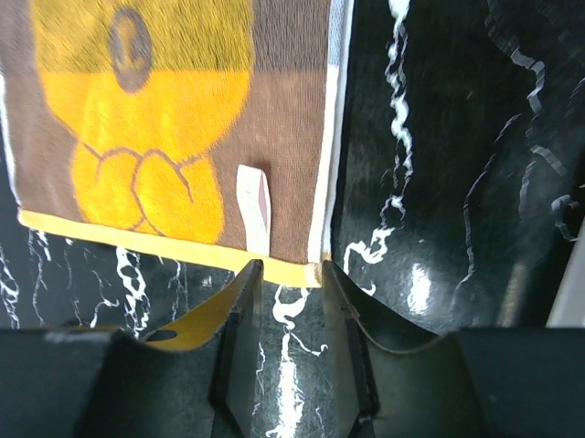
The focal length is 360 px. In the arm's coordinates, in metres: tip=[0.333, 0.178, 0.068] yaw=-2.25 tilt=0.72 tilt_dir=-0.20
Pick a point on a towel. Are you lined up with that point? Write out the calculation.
Towel: pixel (167, 125)
Going straight down, the gripper lands at: (325, 239)
Error right in the picture ≈ -0.096 m
Error up in the picture ≈ 0.060 m
Picture right, in the arm's axes = (cos(yaw), sin(yaw)) = (cos(-2.25), sin(-2.25)) = (-0.628, -0.778)
Picture up, in the arm's axes = (-sin(yaw), cos(yaw)) = (0.778, -0.628)
Move = error right × picture right + error up × picture up = -0.096 × (-0.628, -0.778) + 0.060 × (0.778, -0.628) = (0.107, 0.037) m
Goal = tip + move = (0.333, 0.178) + (0.107, 0.037) = (0.440, 0.215) m
Length of the move = √(0.107² + 0.037²) = 0.113 m
Lined up (within 0.02 m)? 0.113 ≥ 0.02, so no
